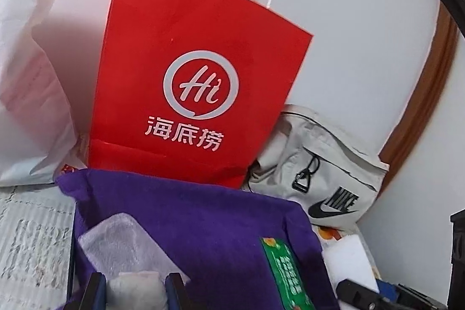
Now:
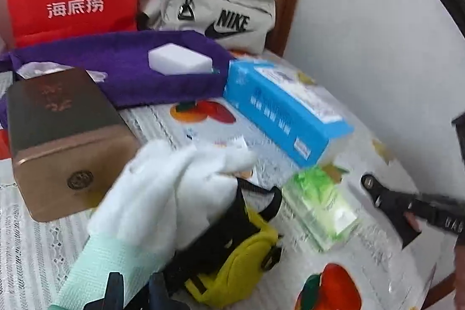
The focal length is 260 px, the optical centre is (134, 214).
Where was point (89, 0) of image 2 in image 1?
[206, 132]
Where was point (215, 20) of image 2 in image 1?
[327, 198]
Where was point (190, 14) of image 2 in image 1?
[306, 184]
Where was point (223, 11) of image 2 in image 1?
[339, 188]
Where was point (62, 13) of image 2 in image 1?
[164, 135]
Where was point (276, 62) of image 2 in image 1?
hidden
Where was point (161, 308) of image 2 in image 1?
on the gripper
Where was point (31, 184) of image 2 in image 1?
out of view
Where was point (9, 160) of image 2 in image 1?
out of view
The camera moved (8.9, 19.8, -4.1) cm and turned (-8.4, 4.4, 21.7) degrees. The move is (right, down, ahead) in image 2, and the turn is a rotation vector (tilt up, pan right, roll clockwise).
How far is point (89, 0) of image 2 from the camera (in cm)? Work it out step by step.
In image 1: (206, 132)
Lens distortion: too large to triangulate
Depth ~ 32.0 cm
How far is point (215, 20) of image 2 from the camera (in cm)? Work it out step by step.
In image 1: (327, 198)
Lens distortion: too large to triangulate
Depth ~ 39.0 cm
